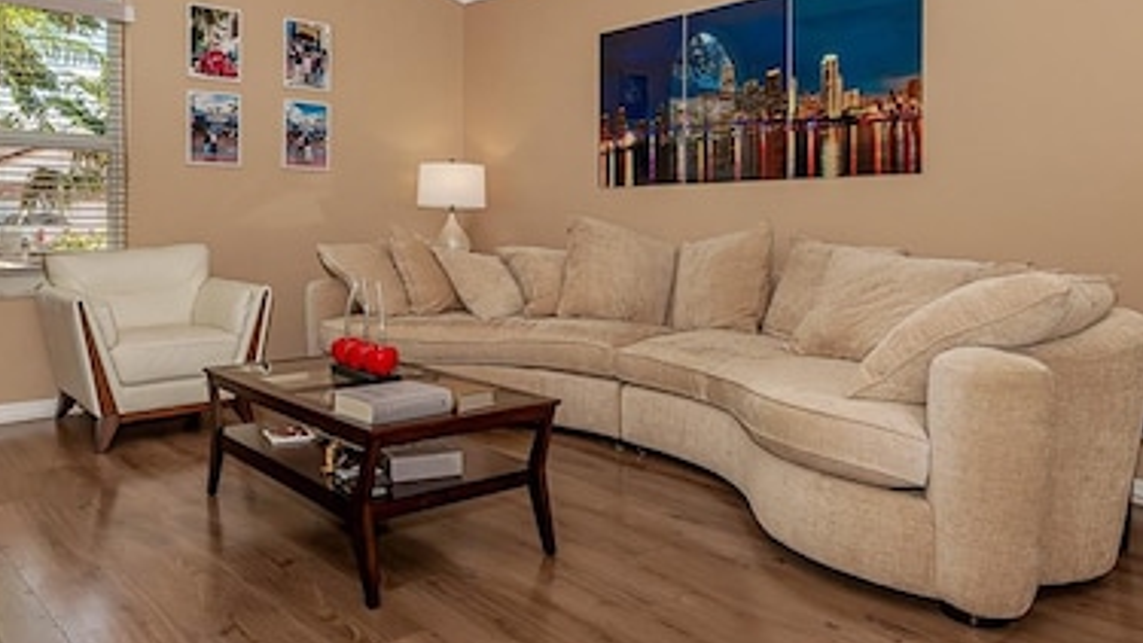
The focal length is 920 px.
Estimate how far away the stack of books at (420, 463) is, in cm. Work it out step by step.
Opposite edges: (385, 467), (464, 459)
Physical span ≈ 22.8 cm
Span in the image = √((464 - 385)² + (467 - 459)²) = 79 px
Depth = focal length × physical span / span in the image = 920 × 22.8 / 79 = 265.5 cm
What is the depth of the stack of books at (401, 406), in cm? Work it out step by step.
Opposite edges: (333, 412), (453, 394)
Physical span ≈ 33.6 cm
Span in the image = √((453 - 333)² + (412 - 394)²) = 121 px
Depth = focal length × physical span / span in the image = 920 × 33.6 / 121 = 255.5 cm
